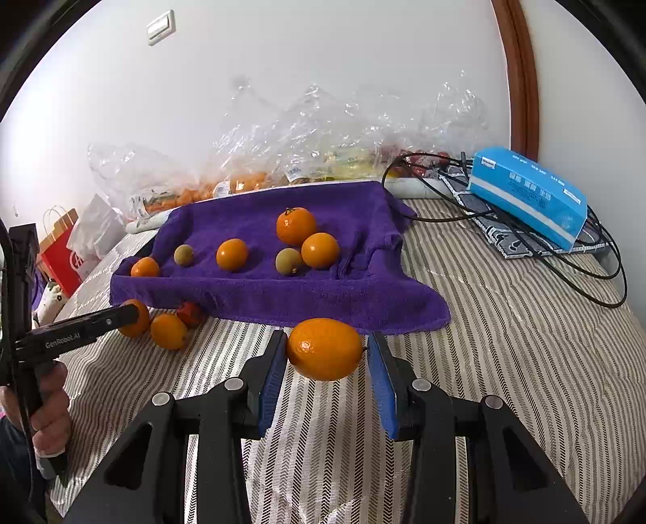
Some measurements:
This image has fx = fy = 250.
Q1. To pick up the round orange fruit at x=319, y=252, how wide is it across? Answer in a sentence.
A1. The breadth of the round orange fruit at x=319, y=252 is about 35 mm.

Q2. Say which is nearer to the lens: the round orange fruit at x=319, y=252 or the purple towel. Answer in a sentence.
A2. In this photo, of the round orange fruit at x=319, y=252 and the purple towel, the one closer to the camera is the purple towel.

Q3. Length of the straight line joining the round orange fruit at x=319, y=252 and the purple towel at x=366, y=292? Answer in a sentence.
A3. The distance of the round orange fruit at x=319, y=252 from the purple towel at x=366, y=292 is about 74 mm.

